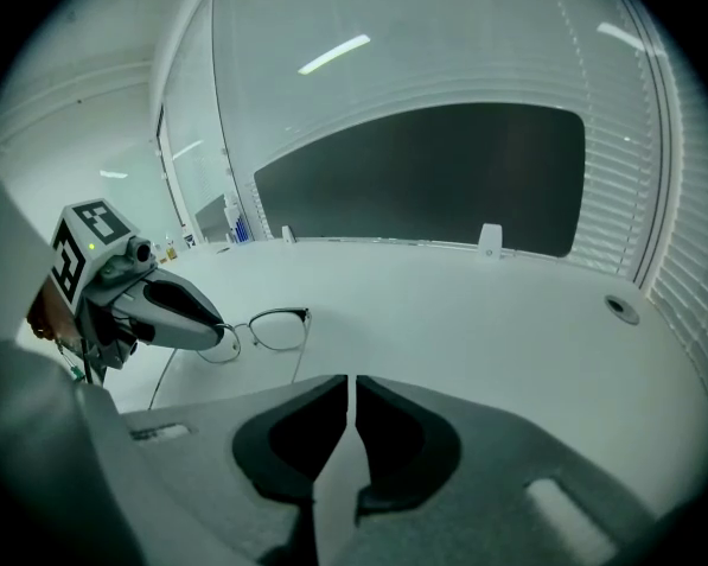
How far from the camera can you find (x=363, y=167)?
0.322 meters

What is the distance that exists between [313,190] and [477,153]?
0.358 m

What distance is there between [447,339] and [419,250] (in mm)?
212

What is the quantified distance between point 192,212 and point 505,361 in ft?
5.858

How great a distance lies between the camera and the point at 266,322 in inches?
8.80

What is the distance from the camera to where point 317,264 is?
359mm

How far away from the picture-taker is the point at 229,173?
1.943 ft

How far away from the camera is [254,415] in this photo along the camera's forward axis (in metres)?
0.053

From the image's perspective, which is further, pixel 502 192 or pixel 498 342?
pixel 502 192

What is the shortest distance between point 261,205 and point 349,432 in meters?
0.677

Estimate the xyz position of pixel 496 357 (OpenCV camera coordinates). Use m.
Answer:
(0.124, 0.065, 0.125)

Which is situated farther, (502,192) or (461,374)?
(502,192)

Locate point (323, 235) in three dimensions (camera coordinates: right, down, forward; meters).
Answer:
(-0.085, -0.131, 0.479)

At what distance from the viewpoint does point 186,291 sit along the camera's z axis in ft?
0.515

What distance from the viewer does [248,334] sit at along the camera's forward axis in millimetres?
207

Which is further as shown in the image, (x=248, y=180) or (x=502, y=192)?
(x=248, y=180)

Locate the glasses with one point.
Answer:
[279, 326]

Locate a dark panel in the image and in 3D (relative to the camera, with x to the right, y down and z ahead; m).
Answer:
[422, 172], at (0.119, -0.192, 0.271)

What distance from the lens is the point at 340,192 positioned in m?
0.379
